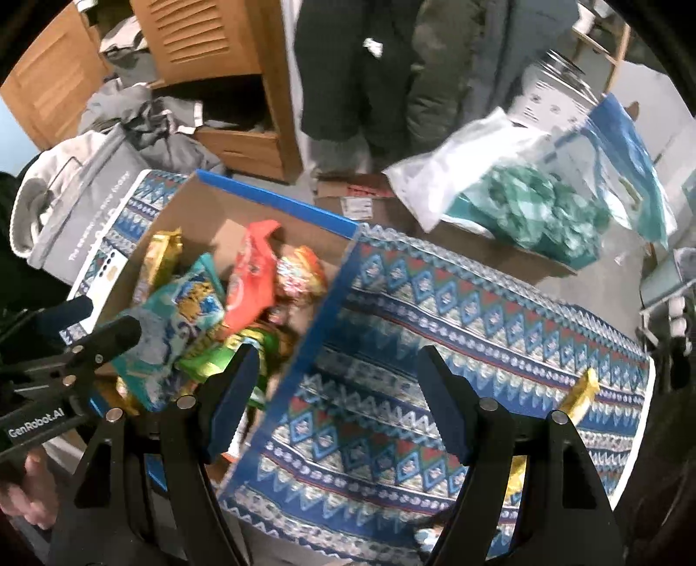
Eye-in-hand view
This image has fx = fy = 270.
Query: 0.5 m: is the spot at column 467, row 161 farther than that from the camera?
Result: No.
Query: camera to the spot at column 397, row 278 distance pls
(Unit: m) Answer in a sentence.
Result: The depth at the spot at column 397, row 278 is 0.310 m.
Query: Between the spot at column 473, row 77 and the spot at column 288, row 112, how much farther out is the latter (m)? Answer in a sentence.
Result: Seen from the camera, the spot at column 288, row 112 lies further off than the spot at column 473, row 77 by about 0.341 m.
Query: Tell me the distance from the camera to the spot at column 440, row 260. (Unit: m) Answer in a sentence.
Result: The distance between the lens and the spot at column 440, row 260 is 0.316 m.
Query: At what distance from the camera does the spot at column 434, row 448 appear (m)? Answer in a sentence.
Result: The distance between the camera and the spot at column 434, row 448 comes out to 0.252 m.
Query: depth from camera for the spot at column 551, row 363
(Unit: m) Answer in a sentence.
Result: The range from the camera to the spot at column 551, row 363 is 0.273 m.
